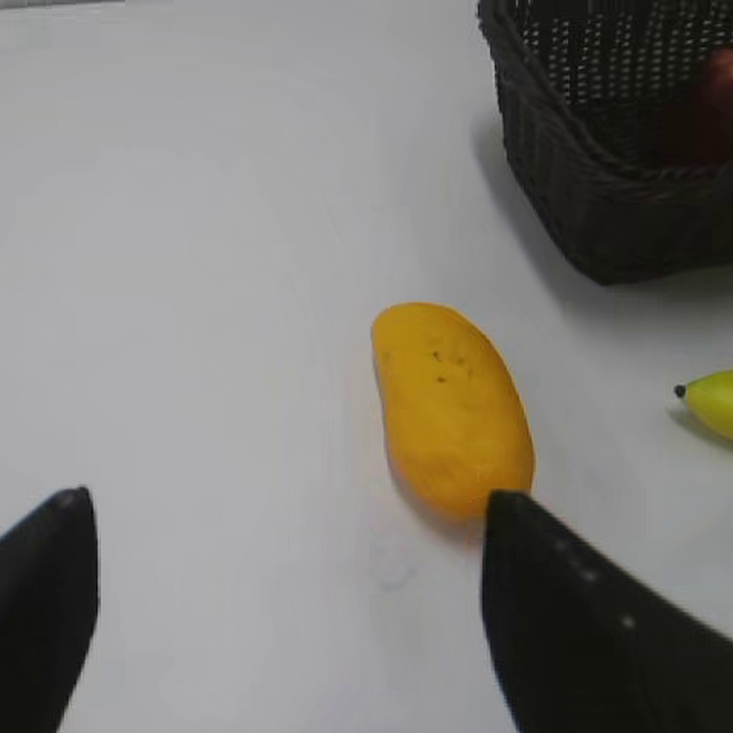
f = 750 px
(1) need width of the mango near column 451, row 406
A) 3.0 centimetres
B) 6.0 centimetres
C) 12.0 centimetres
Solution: B
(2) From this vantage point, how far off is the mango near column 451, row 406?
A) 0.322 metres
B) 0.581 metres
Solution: A
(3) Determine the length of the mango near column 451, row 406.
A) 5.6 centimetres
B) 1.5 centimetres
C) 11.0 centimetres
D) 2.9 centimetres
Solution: C
